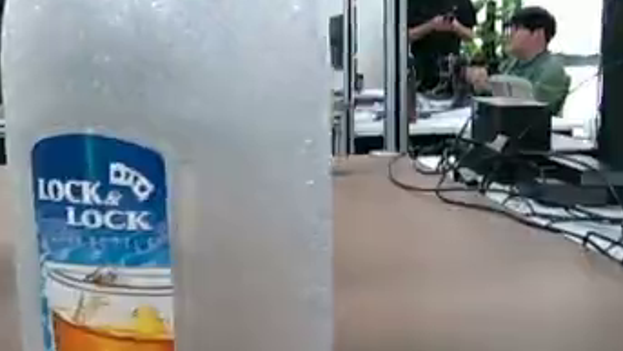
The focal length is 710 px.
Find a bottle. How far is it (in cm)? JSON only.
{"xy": [166, 64], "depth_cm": 15.7}
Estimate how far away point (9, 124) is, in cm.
17.8
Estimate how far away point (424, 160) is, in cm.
136.0
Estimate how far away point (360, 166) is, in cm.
129.0
